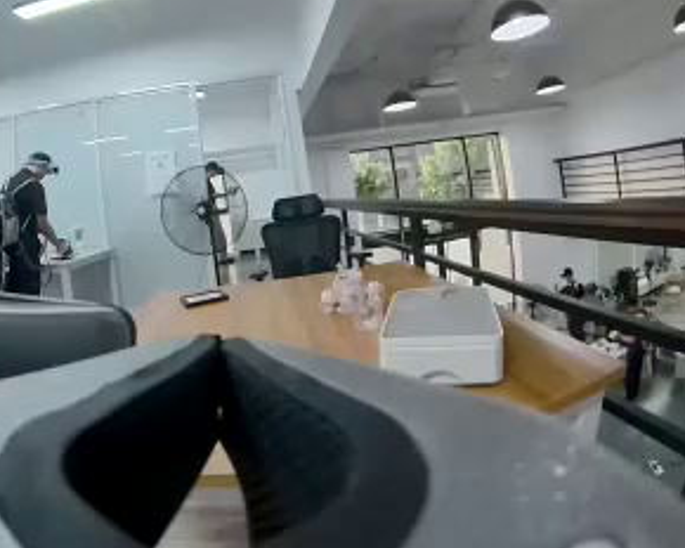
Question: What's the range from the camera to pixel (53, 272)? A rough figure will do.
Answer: 2.30 m

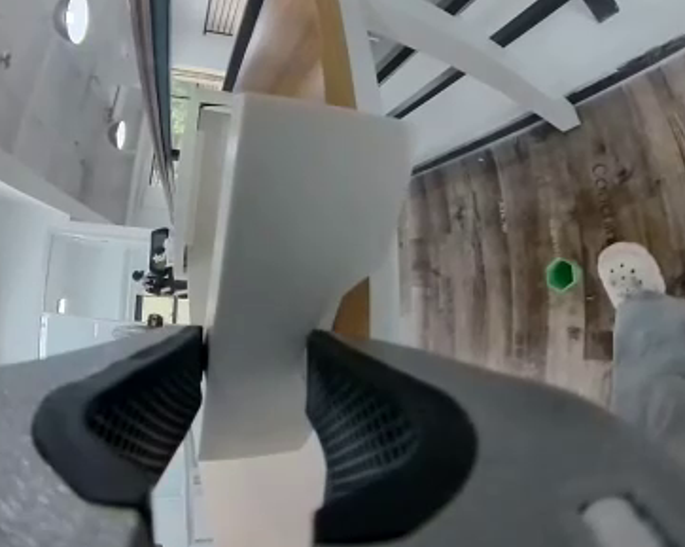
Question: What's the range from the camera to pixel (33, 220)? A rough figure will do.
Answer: 1.94 m

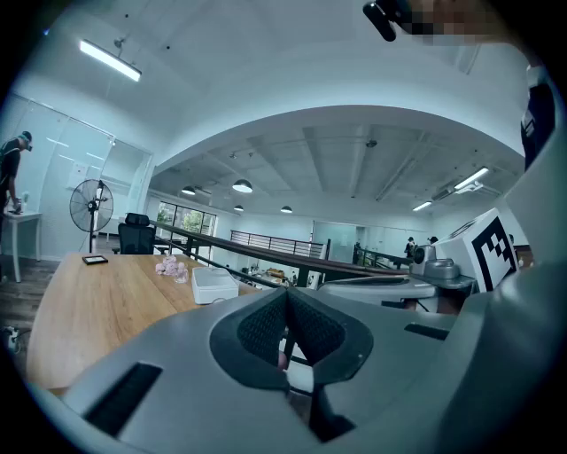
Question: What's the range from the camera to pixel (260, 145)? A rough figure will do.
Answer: 3.55 m

